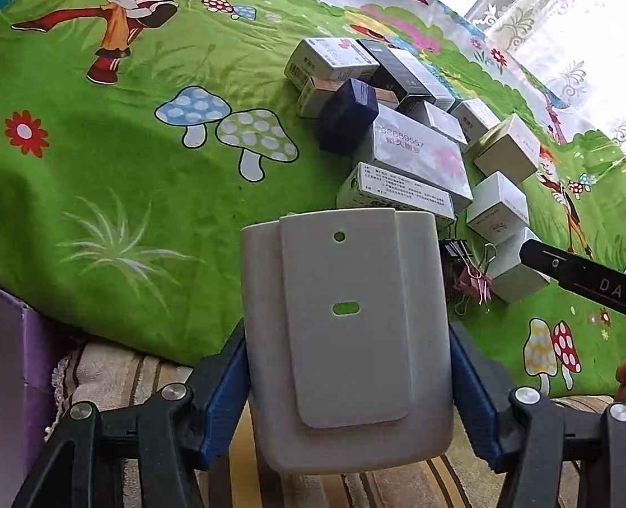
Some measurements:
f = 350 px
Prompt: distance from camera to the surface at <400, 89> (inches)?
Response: Depth: 10.4 in.

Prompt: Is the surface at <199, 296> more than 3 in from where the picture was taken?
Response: Yes

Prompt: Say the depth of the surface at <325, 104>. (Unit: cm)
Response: Somewhere near 23.8 cm.

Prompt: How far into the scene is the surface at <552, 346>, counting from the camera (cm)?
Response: Approximately 25.1 cm.

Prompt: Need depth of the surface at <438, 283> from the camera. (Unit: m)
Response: The depth is 0.095 m.

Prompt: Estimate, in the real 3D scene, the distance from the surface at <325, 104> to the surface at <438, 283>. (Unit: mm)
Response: approx 187 mm

